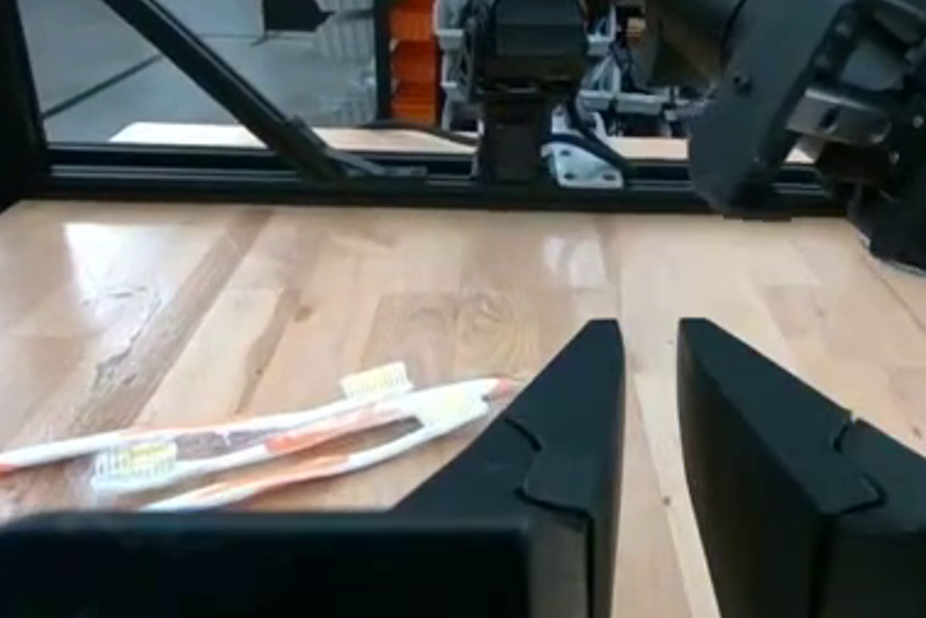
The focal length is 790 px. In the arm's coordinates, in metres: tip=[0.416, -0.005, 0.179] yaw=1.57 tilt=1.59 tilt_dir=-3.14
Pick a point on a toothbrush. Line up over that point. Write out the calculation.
Toothbrush: pixel (379, 382)
Where the gripper would land: below the image
Error right in the image ≈ -0.099 m
Error up in the image ≈ 0.239 m
Image right, in the arm's axes = (cos(yaw), sin(yaw)) = (cos(1.57), sin(1.57)) = (0.001, 1.000)
Image up, in the arm's axes = (-sin(yaw), cos(yaw)) = (-1.000, 0.001)
Move = error right * image right + error up * image up = -0.099 * (0.001, 1.000) + 0.239 * (-1.000, 0.001) = (-0.239, -0.099) m
Target = tip + move = (0.416, -0.005) + (-0.239, -0.099) = (0.177, -0.104) m
Length of the move = sqrt((-0.239)^2 + (-0.099)^2) = 0.259 m
Already lined up (within 0.02 m)? 0.259 >= 0.02, so no
